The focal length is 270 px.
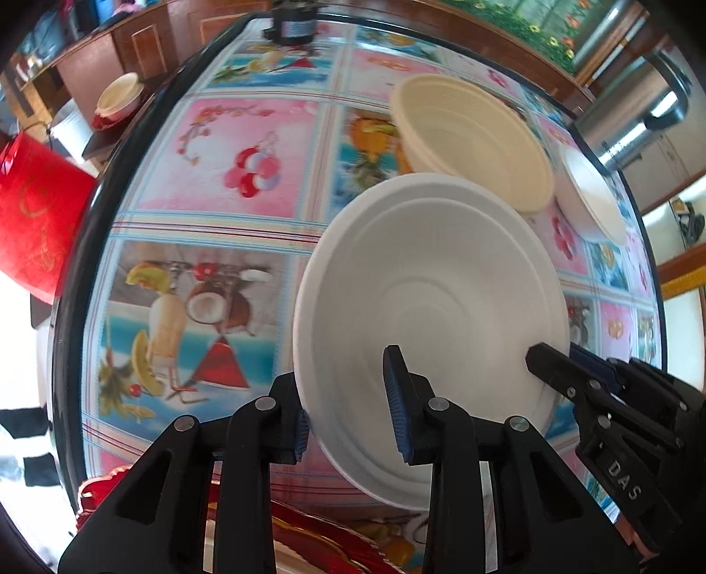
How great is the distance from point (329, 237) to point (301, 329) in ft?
0.12

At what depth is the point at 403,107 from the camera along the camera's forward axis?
149 mm

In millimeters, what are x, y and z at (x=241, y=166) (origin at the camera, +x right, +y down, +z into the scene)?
(-76, -86, 167)

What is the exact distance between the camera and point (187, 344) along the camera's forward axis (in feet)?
0.43

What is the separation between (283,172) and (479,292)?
0.487 ft

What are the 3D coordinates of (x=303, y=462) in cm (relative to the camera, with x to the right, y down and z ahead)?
(-2.6, 9.5, 12.7)

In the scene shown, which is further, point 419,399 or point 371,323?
point 371,323

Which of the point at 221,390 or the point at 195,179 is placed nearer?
the point at 221,390

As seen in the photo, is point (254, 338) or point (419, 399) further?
point (254, 338)

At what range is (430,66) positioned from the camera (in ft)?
0.84

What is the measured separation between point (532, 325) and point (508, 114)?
18.9 centimetres

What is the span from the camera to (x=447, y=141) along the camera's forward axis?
206 mm

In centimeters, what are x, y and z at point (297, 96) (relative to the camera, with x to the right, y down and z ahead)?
(-4.7, -17.2, 19.6)

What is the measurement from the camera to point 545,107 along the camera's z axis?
309 mm

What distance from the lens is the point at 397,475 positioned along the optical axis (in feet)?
0.28

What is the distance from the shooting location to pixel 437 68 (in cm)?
25.7

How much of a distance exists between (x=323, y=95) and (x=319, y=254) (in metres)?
0.19

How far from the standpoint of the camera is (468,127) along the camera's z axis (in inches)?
8.10

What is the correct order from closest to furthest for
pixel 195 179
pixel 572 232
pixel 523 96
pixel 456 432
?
pixel 456 432
pixel 195 179
pixel 572 232
pixel 523 96

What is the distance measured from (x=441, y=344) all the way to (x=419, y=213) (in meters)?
0.07

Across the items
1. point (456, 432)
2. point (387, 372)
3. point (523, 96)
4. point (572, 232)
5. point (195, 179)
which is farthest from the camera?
point (523, 96)

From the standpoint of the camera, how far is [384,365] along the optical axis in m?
0.11

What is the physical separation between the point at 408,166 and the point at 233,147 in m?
0.13
